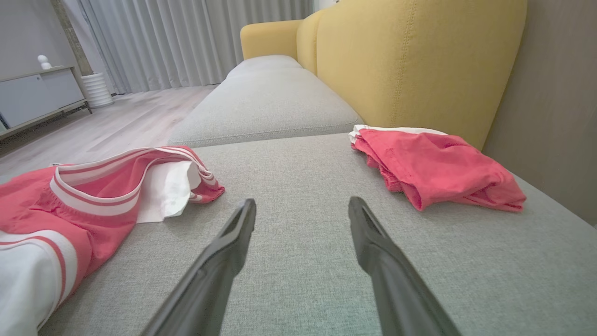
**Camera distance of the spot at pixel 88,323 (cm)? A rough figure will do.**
16

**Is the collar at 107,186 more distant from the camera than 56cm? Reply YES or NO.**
NO

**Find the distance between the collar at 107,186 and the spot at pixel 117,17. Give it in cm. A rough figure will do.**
407

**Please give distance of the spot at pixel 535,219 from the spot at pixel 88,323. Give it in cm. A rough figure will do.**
40

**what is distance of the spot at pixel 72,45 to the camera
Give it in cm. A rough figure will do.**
244

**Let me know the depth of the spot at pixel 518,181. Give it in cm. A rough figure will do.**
29

